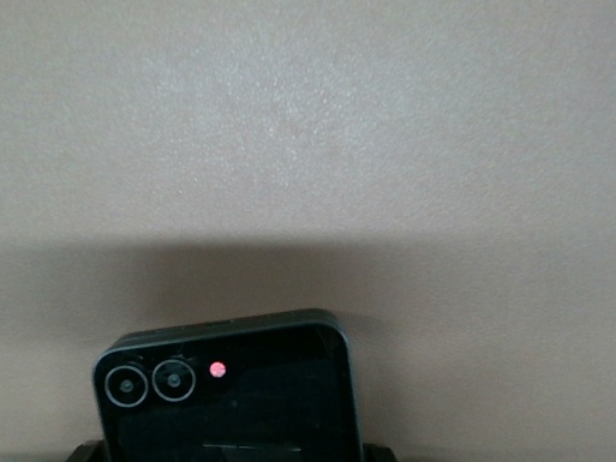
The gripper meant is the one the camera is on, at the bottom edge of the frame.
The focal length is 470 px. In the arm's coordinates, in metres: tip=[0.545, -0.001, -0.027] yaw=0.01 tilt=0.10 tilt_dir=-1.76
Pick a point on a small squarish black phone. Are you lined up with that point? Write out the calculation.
Small squarish black phone: pixel (232, 430)
Where the gripper would land: (235, 459)
Offset right in the image ~ 0.002 m
Offset up in the image ~ 0.029 m
Image right, in the arm's axes = (cos(yaw), sin(yaw)) = (cos(0.01), sin(0.01)) = (1.000, 0.010)
Image up, in the arm's axes = (-sin(yaw), cos(yaw)) = (-0.010, 1.000)
Move = offset right * image right + offset up * image up = 0.002 * (1.000, 0.010) + 0.029 * (-0.010, 1.000) = (0.002, 0.029) m
Target = tip + move = (0.545, -0.001) + (0.002, 0.029) = (0.547, 0.028) m
Length of the move = sqrt(0.002**2 + 0.029**2) = 0.029 m
Lined up (within 0.02 m)? 0.029 >= 0.02, so no
